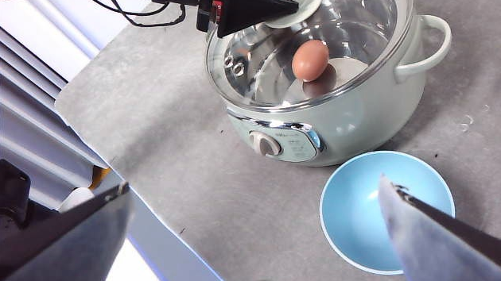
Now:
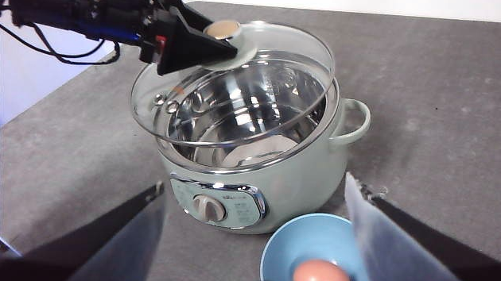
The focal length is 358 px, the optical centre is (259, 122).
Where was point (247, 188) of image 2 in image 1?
[300, 126]
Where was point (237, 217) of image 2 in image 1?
[293, 153]
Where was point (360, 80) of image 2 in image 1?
out of view
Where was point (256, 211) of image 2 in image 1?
[311, 148]
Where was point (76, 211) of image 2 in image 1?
[159, 136]
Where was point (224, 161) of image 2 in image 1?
[288, 91]
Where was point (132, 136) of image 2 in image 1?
[202, 63]
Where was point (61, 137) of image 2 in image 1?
[143, 66]
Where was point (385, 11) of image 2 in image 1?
out of view
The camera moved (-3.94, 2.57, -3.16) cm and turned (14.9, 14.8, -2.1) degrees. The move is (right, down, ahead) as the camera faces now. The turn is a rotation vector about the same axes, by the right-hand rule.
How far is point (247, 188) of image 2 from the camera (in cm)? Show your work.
In image 1: (300, 126)
Lens distortion: small
Without the rotation = (300, 126) rotated by (-14.9, -14.8, 2.1) degrees = (204, 222)
Shift in x = 204 − 247 = -43 px
Pixels from centre = 204 − 259 = -55 px
Depth = (focal length × move right − pixels from centre × move ahead) / shift = (358 × (-3.94) − (-55) × (-3.16)) / (-43) = (-1410.52 − 173.8) / (-43) = -1584.32 / (-43) = 36.8 cm
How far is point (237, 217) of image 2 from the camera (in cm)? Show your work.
In image 1: (293, 153)
Lens distortion: small
Without the rotation = (293, 153) rotated by (-14.9, -14.8, 2.1) degrees = (196, 252)
Shift in x = 196 − 237 = -41 px
Pixels from centre = 196 − 259 = -63 px
Depth = (focal length × move right − pixels from centre × move ahead) / shift = (358 × (-3.94) − (-63) × (-3.16)) / (-41) = (-1410.52 − 199.08) / (-41) = -1609.6 / (-41) = 39.3 cm
